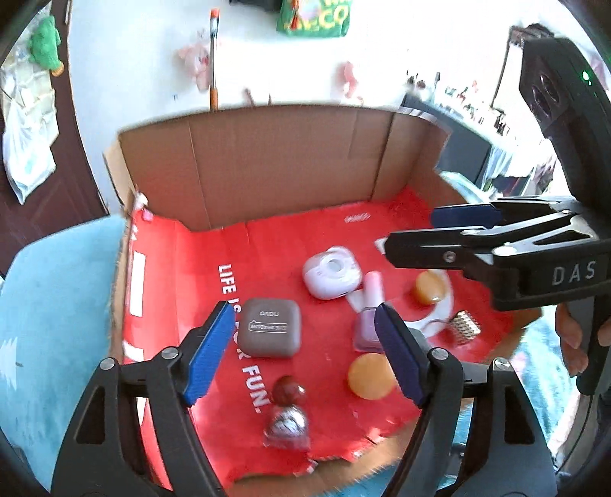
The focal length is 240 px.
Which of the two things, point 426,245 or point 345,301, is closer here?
point 426,245

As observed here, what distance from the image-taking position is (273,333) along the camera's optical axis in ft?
0.556

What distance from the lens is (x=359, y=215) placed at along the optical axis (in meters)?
0.304

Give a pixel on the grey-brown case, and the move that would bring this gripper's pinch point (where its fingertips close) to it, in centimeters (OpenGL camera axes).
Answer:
[272, 333], offset (-2.3, -3.4, -3.9)

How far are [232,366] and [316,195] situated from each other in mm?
208

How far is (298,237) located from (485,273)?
0.209m

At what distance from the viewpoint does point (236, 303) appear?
20.3 centimetres

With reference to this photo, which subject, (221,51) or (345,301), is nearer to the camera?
(345,301)

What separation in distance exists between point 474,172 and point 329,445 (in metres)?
1.251

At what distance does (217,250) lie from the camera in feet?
0.786

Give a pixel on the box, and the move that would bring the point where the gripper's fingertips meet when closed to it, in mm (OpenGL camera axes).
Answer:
[275, 168], offset (-28, 112, -104)

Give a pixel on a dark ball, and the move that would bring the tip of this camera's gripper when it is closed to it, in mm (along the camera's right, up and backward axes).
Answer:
(287, 390), offset (-10, -65, -7)

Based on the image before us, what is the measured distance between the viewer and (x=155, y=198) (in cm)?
20.1

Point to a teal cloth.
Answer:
[54, 291]

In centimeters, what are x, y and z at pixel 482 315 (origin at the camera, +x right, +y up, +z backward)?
(21.3, -8.5, -21.1)

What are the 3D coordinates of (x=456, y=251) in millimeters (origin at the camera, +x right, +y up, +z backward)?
(66, -3, -85)

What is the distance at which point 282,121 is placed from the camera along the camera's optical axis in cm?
19.6

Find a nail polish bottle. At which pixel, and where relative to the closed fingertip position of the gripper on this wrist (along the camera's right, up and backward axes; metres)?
[367, 314], offset (0.054, -0.024, -0.055)

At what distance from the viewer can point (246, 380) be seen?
0.158 meters

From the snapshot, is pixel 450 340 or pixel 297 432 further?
pixel 450 340

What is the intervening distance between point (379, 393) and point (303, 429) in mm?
64

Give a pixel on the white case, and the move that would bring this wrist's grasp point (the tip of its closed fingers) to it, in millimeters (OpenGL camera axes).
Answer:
(331,272), offset (25, 9, -76)

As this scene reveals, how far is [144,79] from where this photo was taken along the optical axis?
0.657 meters
